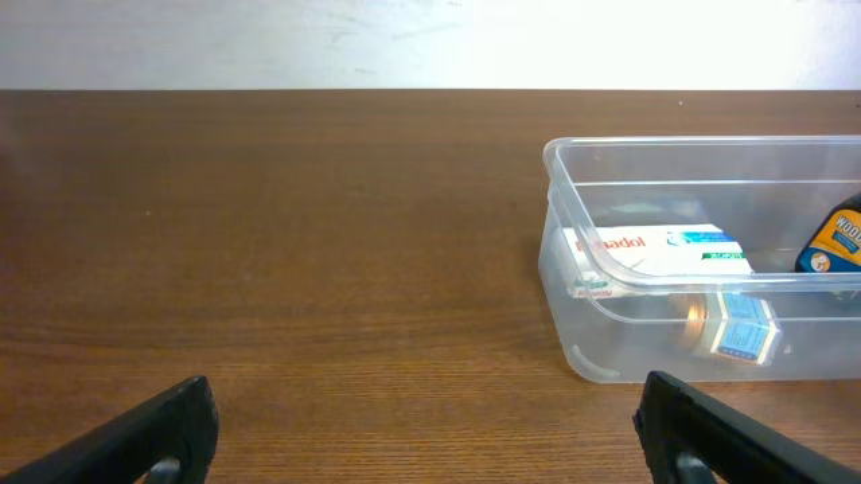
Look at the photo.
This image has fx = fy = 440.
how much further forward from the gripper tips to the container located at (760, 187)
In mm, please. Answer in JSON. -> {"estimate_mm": 228}
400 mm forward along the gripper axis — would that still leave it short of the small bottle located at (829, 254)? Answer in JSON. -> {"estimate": false}
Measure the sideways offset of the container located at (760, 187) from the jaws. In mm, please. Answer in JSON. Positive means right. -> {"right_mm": 237}
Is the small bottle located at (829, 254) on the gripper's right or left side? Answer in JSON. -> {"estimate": "right"}
